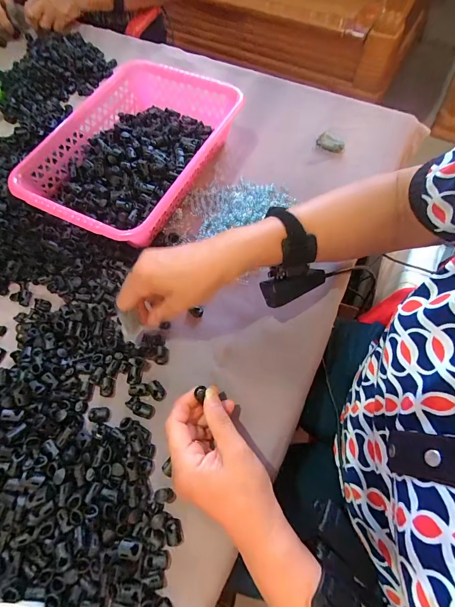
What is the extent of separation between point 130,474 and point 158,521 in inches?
1.88

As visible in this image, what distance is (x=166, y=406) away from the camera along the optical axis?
0.36 meters

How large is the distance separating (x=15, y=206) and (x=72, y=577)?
16.52 inches

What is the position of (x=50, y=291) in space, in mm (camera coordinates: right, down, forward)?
(-232, -18, 415)

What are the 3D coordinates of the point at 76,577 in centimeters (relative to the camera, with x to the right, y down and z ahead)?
(-13.0, 23.3, 28.9)

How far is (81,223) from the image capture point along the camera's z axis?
14.79 inches

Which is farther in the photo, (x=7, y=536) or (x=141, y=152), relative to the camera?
(x=141, y=152)

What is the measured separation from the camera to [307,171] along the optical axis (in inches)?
19.94

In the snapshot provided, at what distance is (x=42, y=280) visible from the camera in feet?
1.38

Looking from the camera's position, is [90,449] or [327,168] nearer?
[90,449]

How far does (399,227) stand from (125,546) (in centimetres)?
38.9

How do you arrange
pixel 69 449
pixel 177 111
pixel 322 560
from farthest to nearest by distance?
pixel 177 111, pixel 69 449, pixel 322 560

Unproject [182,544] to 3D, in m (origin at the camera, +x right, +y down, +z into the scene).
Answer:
(-0.042, 0.219, 0.311)

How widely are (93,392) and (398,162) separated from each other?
60.5 centimetres

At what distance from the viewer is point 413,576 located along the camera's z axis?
8.32 inches

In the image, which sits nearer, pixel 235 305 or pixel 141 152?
pixel 235 305

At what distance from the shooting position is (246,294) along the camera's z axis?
0.40 m

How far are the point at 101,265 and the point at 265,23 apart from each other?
4.900ft

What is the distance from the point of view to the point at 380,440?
0.30 m

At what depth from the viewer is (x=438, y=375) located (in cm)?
23.2

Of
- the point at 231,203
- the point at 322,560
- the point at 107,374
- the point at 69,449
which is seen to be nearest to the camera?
the point at 322,560

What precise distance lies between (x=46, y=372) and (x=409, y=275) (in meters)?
0.66

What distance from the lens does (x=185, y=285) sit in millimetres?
313
